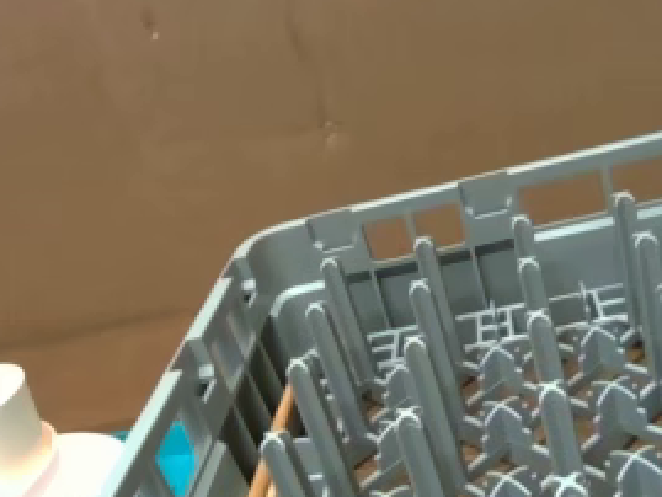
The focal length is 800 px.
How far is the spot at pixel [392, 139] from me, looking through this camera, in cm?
59.2 cm
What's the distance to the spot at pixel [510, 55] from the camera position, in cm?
55.1 cm
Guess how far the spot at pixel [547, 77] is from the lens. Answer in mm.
552 mm
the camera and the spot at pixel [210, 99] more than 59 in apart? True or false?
false
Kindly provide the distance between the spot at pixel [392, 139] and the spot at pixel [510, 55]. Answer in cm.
10.2 cm
